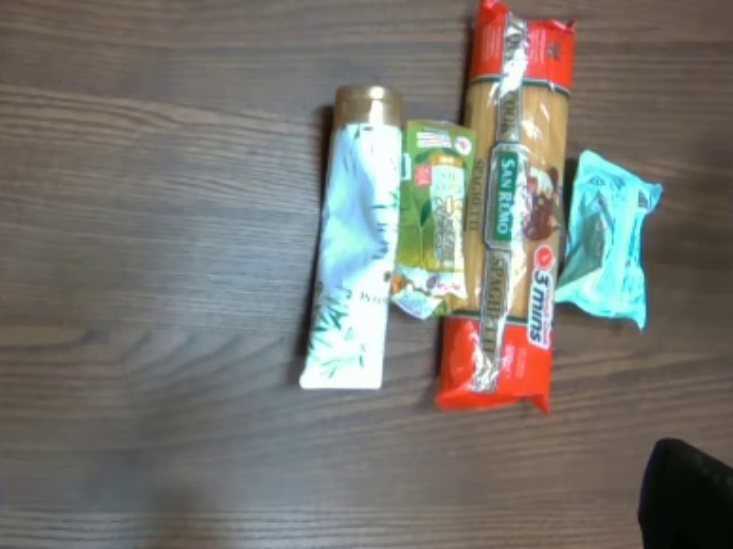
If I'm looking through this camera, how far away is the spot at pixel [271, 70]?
Somewhere near 450 millimetres.
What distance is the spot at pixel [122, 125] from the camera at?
That's 415 millimetres.
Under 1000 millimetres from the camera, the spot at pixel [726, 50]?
yep
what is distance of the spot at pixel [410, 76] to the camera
It's 484 millimetres away.
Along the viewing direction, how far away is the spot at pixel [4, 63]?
I'd say 393 millimetres.
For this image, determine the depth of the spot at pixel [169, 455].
Maybe 416 millimetres.
